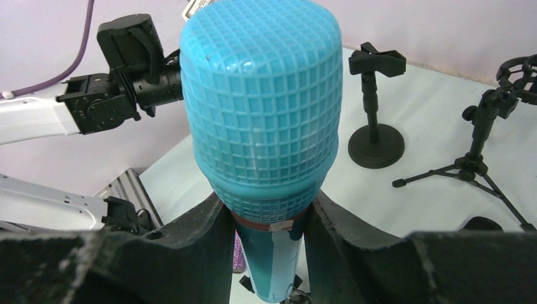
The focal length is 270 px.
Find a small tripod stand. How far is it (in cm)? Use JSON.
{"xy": [498, 101], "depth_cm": 31.4}
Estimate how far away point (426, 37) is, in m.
0.627
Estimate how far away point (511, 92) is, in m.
0.319
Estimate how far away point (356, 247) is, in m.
0.055
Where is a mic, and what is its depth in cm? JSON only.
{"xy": [261, 60], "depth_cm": 5.3}
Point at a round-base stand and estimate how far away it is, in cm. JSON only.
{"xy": [377, 155], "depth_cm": 53.6}
